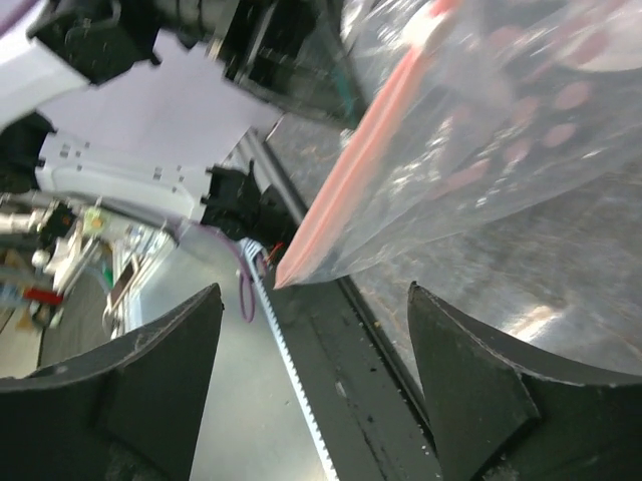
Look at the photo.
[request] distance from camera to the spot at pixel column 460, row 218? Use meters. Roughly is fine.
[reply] 0.43 m.
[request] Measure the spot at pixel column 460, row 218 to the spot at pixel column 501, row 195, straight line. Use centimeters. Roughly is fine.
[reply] 5 cm.
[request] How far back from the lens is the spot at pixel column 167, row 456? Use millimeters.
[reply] 95 mm.
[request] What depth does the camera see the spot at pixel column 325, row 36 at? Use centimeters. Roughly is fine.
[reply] 23 cm.
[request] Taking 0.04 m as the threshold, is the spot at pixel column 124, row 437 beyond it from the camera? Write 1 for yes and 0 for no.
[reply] 1
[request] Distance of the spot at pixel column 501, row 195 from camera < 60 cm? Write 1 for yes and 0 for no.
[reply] 1
